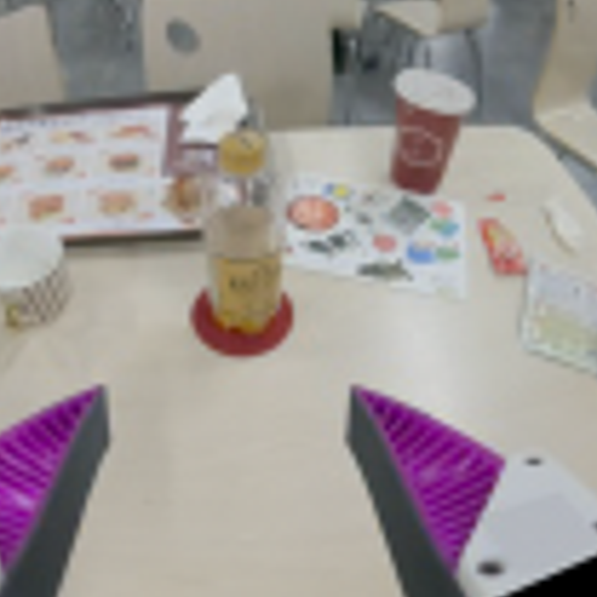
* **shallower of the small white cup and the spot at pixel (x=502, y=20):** The small white cup.
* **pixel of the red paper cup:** (x=433, y=129)
